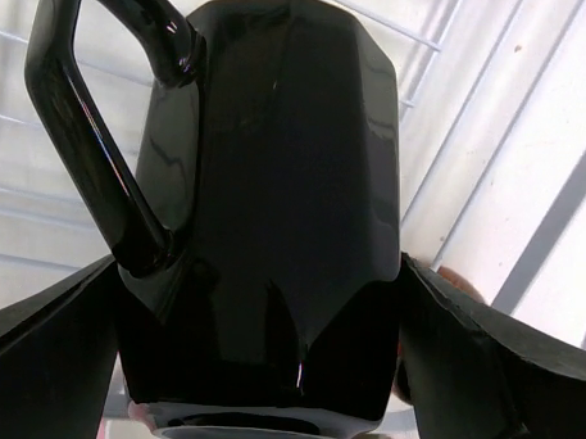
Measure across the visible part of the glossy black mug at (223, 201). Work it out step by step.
Real span ≈ 7.6 cm
Opposite edges: (87, 204), (398, 199)
Span in pixels = sqrt((398 - 87)^2 + (204 - 199)^2) = 311 px
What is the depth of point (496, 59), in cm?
27.9
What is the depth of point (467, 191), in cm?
31.6
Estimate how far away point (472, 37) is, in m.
0.268
